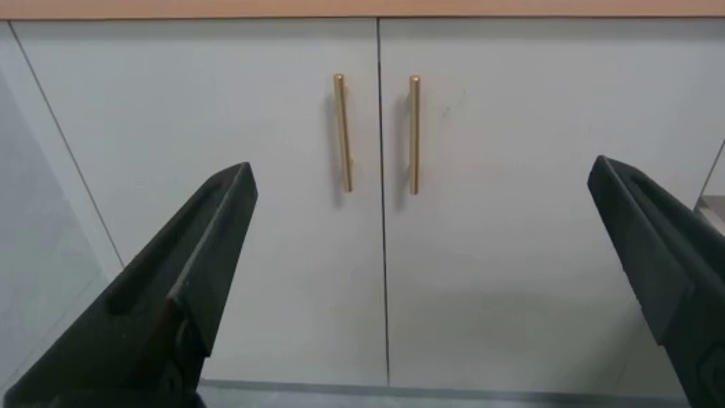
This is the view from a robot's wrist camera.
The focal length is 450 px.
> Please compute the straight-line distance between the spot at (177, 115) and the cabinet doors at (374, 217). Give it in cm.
Approx. 27.2 cm
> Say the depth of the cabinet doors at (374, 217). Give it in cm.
Approx. 60.8 cm
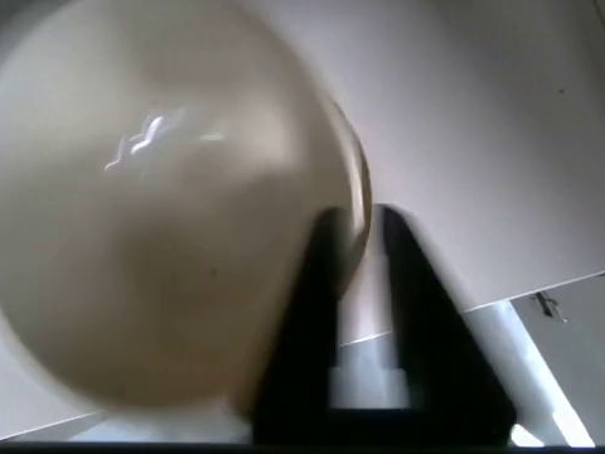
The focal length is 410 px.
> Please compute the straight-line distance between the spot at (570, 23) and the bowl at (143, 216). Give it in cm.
Approx. 21.3 cm
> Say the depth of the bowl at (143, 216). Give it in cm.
Approx. 18.2 cm
